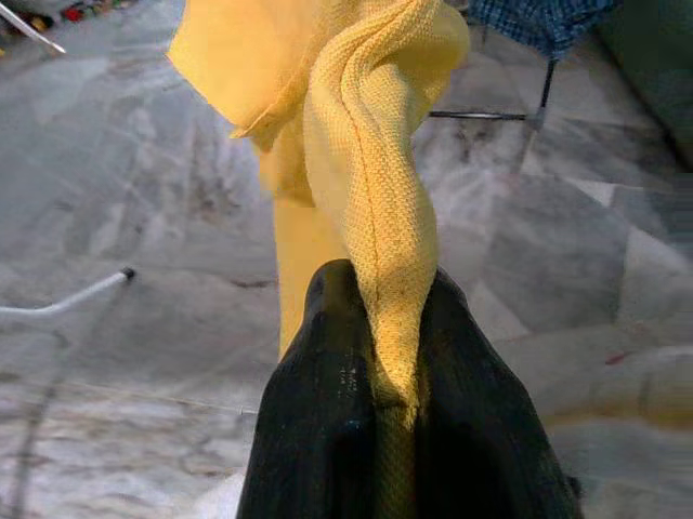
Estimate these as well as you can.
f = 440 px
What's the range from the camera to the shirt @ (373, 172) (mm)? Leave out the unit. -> 72
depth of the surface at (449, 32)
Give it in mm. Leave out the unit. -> 94
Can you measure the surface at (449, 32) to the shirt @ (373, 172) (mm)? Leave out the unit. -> 45
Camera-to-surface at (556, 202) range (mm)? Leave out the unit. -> 1172
